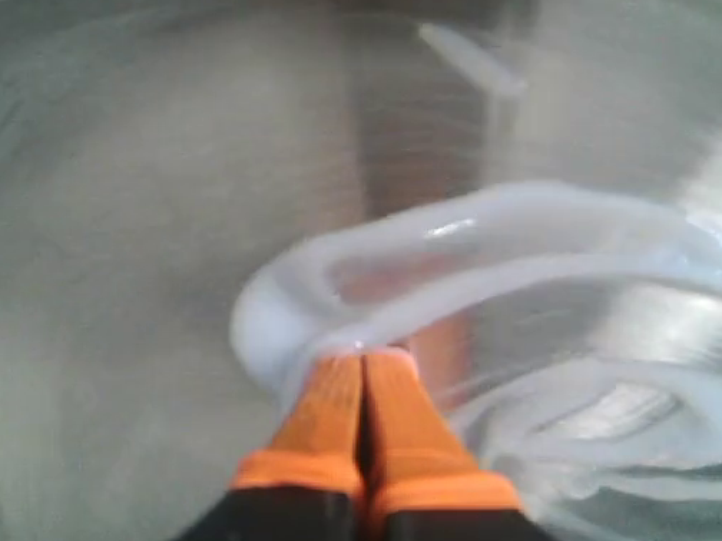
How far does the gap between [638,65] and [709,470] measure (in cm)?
7.1

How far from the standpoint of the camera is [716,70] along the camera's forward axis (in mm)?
108

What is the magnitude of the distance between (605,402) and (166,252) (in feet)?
0.265

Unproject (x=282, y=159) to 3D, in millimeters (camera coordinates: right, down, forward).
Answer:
(-13, -19, 118)

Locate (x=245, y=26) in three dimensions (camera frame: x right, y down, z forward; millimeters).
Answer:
(-19, -39, 111)

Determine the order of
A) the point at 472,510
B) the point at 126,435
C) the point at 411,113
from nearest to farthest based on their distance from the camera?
the point at 472,510 < the point at 411,113 < the point at 126,435

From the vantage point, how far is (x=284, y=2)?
110mm

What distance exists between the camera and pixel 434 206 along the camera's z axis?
11.8 cm

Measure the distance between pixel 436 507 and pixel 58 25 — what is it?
0.093m

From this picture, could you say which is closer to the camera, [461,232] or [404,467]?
[404,467]

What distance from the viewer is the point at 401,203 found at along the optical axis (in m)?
0.118

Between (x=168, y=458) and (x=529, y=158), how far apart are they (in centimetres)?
8.5

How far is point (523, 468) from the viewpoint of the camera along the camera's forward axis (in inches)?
5.10

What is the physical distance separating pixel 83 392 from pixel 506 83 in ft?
0.305

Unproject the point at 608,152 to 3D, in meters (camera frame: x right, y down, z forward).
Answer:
(0.040, -0.019, 0.113)

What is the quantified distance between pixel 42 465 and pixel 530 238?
0.100 m

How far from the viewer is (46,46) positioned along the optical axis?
113mm

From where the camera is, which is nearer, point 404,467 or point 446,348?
point 404,467

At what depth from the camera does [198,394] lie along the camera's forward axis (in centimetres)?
13.1

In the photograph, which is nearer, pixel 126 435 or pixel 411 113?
pixel 411 113

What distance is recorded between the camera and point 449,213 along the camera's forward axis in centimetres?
11.8

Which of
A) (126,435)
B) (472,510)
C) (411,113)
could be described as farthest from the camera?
(126,435)

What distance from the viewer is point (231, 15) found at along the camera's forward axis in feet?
0.364
